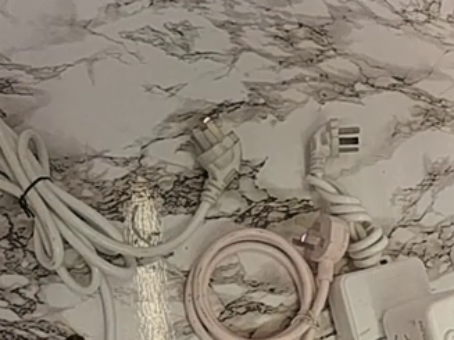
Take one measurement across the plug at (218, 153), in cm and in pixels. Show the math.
Actual size ≈ 5.2 cm
Edge pixels: (211, 119), (226, 187)
Size in the image = sqrt((226 - 211)^2 + (187 - 119)^2) = 70 px
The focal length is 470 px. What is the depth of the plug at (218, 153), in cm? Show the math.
Distance = focal length * actual size / size in the image = 470 * 5.2 / 70 = 34.9 cm
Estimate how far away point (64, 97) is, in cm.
33.6
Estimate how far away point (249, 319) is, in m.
0.314
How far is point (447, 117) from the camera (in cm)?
48.0
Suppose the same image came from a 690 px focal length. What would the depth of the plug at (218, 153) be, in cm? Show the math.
Distance = focal length * actual size / size in the image = 690 * 5.2 / 70 = 51.3 cm
